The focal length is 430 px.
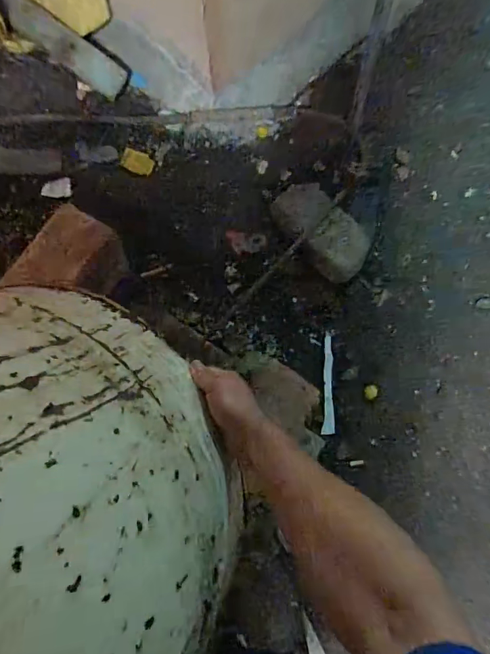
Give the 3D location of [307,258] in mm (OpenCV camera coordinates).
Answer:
(127, -141, 880)

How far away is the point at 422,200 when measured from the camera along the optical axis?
0.96m

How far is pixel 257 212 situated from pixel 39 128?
0.49 m

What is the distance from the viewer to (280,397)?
25.04 inches

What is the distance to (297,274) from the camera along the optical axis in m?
0.88

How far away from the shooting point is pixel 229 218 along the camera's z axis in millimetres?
904

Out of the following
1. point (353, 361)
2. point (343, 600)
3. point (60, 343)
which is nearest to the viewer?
point (343, 600)

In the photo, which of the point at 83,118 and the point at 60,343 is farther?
the point at 83,118

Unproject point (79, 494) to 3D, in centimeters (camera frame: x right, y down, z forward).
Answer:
(-11.9, 12.0, 30.7)

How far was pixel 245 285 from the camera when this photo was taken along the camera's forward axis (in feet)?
2.88

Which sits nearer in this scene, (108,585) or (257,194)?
(108,585)

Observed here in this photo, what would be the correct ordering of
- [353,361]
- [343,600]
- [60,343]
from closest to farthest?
[343,600]
[60,343]
[353,361]

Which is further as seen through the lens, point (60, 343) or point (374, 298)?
point (374, 298)

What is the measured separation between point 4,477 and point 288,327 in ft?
2.15

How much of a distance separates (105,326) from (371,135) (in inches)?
28.34

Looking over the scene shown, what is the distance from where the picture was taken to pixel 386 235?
3.015 ft

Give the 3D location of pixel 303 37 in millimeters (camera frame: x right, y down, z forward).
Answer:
(127, -633, 939)

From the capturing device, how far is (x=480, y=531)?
2.736 feet

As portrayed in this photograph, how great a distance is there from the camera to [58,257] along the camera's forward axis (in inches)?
26.29

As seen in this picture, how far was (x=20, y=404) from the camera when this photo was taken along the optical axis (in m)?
0.32

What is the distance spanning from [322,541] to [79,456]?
9.17 inches

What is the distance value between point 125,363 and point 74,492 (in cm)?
16.7

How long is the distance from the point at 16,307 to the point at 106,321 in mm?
97
